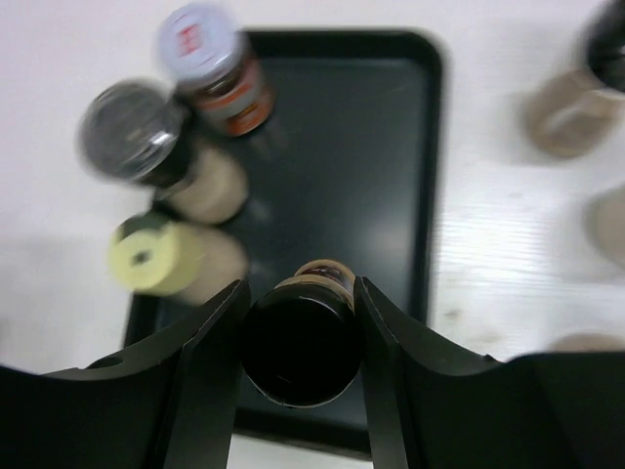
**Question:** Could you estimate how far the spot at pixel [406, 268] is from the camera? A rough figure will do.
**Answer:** 31 centimetres.

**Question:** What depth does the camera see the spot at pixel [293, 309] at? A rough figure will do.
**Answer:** 12 centimetres.

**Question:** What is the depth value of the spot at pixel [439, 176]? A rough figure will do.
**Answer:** 32 centimetres.

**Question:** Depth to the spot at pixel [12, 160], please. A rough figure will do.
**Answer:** 39 centimetres.

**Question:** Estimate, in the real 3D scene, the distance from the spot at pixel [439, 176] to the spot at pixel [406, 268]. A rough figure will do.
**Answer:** 8 centimetres.

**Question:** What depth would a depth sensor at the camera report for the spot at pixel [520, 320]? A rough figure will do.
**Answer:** 29 centimetres.

